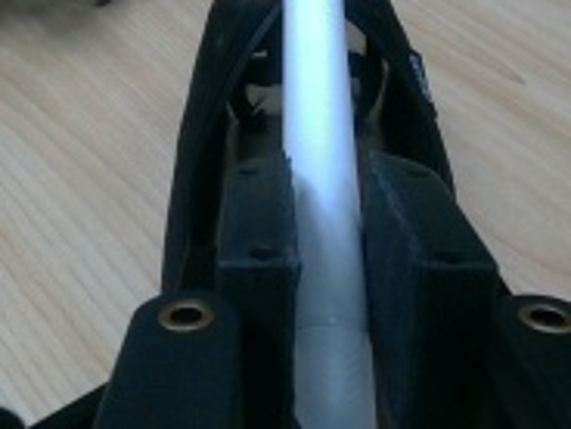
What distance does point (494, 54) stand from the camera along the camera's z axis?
301mm

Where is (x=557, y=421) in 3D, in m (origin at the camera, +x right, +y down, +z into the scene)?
(0.023, 0.018, 0.060)

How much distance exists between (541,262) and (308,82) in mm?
137

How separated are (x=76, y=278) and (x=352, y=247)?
15.1 cm

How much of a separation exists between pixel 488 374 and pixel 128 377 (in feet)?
0.13

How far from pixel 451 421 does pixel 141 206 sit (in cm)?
18.8

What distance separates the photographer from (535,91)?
288 mm

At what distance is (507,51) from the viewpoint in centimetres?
30.2

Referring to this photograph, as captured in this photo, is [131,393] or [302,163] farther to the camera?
[302,163]

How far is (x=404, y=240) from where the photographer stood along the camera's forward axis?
8.2cm

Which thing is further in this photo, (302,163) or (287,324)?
(302,163)

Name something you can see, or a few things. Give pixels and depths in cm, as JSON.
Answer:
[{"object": "white flat stylus-like bar", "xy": [318, 122], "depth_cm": 13.2}]

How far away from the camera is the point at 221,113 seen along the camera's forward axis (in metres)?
0.19

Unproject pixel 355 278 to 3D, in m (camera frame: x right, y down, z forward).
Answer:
(0.011, 0.010, 0.107)

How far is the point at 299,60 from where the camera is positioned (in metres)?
0.15

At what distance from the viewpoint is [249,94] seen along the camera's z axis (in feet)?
0.91

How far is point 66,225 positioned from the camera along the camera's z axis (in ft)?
0.81

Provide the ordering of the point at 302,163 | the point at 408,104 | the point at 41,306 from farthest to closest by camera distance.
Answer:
the point at 41,306 → the point at 408,104 → the point at 302,163
